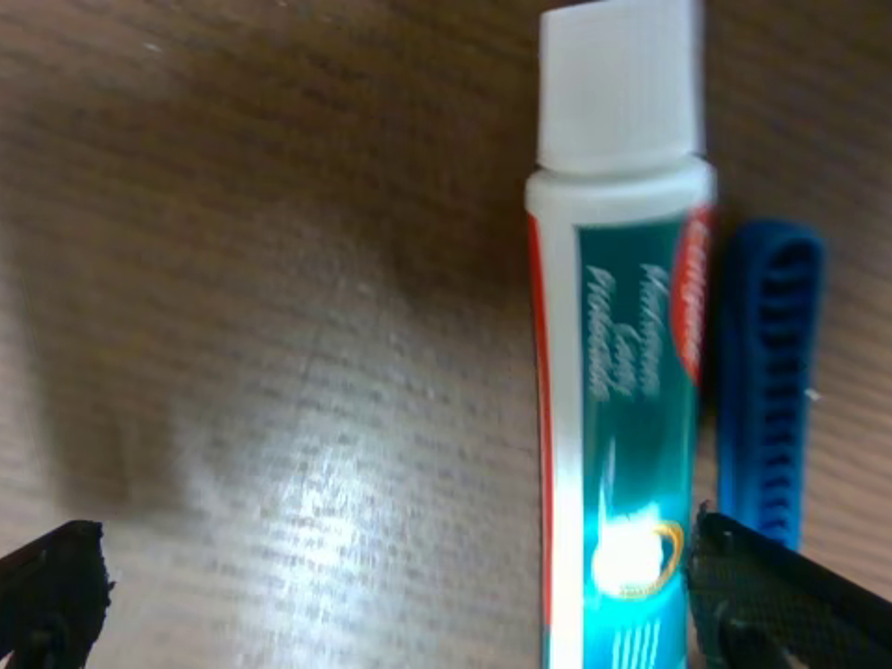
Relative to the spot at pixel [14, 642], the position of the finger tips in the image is higher.
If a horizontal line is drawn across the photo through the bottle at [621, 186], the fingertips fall below it.
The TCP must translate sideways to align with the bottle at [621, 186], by 28 millimeters right.
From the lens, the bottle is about 68 millimeters away.
